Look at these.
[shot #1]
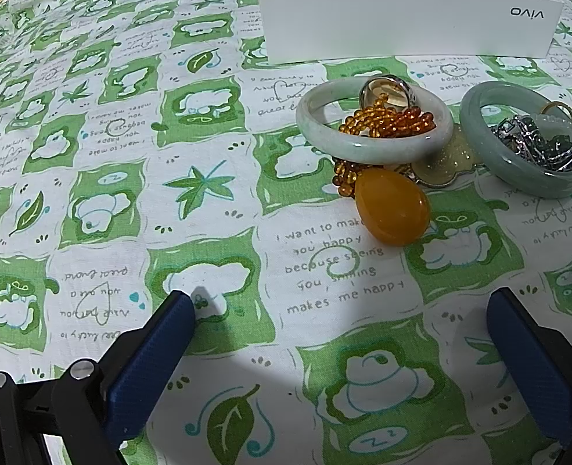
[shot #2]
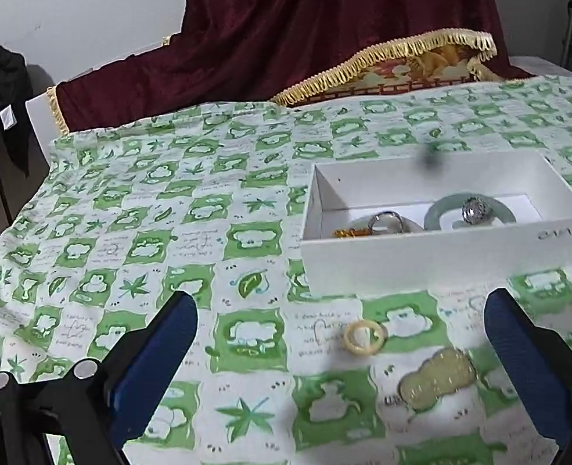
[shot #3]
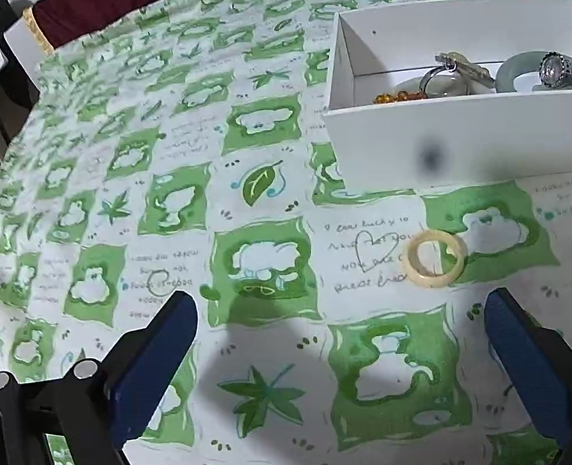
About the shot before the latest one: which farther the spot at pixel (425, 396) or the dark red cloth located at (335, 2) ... dark red cloth located at (335, 2)
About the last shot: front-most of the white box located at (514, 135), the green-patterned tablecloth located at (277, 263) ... white box
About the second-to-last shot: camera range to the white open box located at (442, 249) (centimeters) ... 19
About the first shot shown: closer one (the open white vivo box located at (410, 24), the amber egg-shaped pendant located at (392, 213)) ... amber egg-shaped pendant
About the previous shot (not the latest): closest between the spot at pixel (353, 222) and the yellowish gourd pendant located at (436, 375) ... yellowish gourd pendant located at (436, 375)
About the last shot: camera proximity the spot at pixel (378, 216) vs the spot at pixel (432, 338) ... spot at pixel (432, 338)
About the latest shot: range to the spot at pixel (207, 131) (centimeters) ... 21
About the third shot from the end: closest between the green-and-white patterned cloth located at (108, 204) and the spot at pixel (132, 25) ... green-and-white patterned cloth located at (108, 204)
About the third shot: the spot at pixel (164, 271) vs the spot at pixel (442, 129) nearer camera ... spot at pixel (442, 129)
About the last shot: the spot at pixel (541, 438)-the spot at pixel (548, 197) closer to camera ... spot at pixel (541, 438)
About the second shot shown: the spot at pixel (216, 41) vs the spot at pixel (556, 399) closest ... spot at pixel (556, 399)
